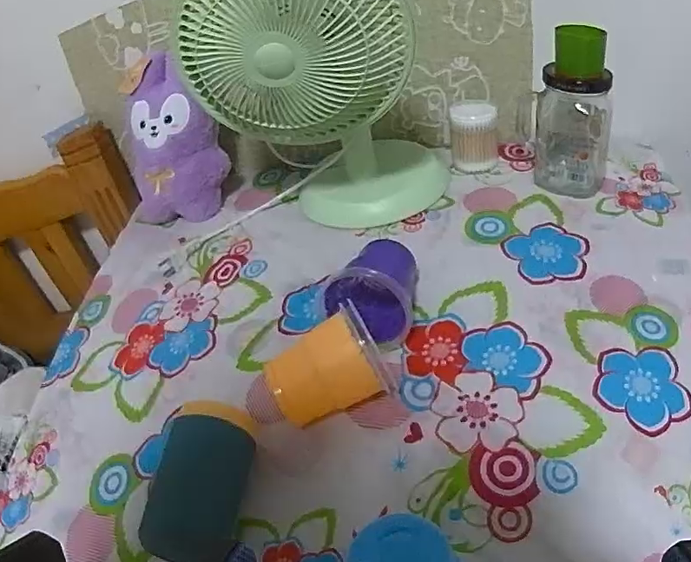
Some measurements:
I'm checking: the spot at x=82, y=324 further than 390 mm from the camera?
Yes
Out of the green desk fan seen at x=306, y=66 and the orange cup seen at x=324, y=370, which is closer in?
The orange cup
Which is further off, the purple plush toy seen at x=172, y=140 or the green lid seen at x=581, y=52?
The purple plush toy
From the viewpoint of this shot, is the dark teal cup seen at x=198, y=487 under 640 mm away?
Yes
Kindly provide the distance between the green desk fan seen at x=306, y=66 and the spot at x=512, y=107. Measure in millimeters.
About 335 mm
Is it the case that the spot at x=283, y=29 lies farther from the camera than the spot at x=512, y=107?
No
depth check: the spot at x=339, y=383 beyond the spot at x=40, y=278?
No
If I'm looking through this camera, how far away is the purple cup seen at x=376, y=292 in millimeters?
About 427 mm
